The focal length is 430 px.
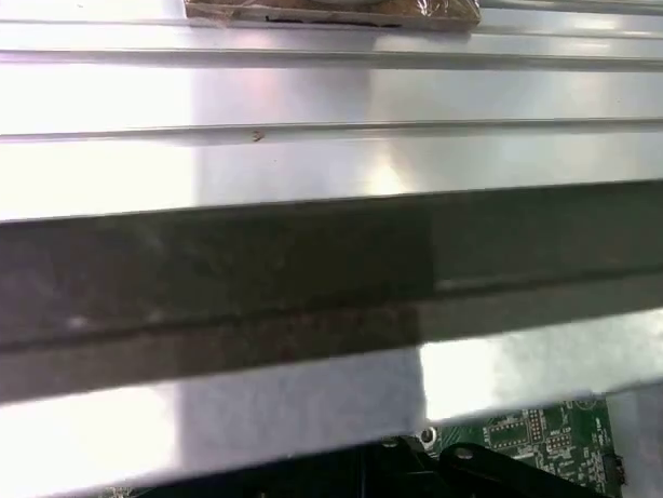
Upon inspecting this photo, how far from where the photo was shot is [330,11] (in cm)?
22.1

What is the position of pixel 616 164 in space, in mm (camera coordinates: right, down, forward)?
(166, -49, 249)

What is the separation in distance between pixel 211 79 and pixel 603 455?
0.870ft

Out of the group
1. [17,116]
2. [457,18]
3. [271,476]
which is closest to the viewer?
[271,476]

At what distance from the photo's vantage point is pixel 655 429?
228mm

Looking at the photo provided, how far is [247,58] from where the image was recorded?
0.719 ft

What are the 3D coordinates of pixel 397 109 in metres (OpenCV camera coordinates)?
(0.036, -0.076, 0.233)

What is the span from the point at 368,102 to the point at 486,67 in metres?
0.077

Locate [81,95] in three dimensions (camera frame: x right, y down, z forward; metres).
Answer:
(-0.118, -0.072, 0.199)

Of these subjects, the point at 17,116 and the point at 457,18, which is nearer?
the point at 17,116

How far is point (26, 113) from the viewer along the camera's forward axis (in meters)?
0.192

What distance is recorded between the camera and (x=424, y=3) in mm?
230

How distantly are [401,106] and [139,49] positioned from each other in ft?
0.445

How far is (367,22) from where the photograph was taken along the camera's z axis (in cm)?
22.9

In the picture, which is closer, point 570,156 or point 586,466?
point 586,466

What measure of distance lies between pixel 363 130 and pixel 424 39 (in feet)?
0.217

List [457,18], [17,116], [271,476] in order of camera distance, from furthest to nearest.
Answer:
1. [457,18]
2. [17,116]
3. [271,476]

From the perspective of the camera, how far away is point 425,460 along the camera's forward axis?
0.354ft

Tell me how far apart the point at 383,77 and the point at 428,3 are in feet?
0.149

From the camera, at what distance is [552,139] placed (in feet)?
0.814

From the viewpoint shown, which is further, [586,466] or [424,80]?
[424,80]

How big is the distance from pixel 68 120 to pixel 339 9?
14.5cm

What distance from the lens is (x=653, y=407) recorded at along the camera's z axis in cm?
23.0
